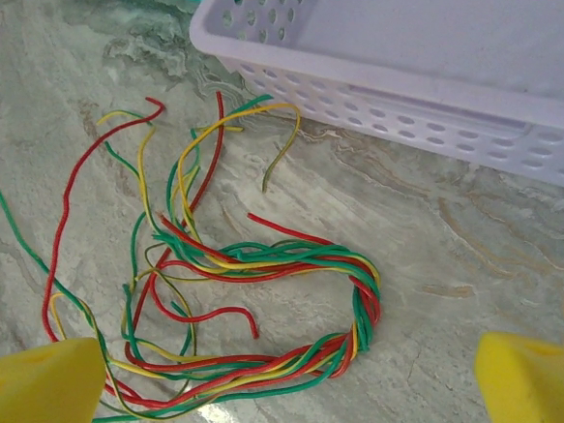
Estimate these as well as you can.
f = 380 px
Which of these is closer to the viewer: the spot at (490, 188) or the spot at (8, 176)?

The spot at (490, 188)

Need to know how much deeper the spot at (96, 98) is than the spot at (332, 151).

About 0.092 metres

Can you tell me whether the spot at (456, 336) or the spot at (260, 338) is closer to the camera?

The spot at (456, 336)

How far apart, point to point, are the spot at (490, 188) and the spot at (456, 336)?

About 0.079 metres

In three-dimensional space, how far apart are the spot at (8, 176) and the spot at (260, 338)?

About 0.283 metres

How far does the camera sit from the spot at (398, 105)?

About 0.175 metres

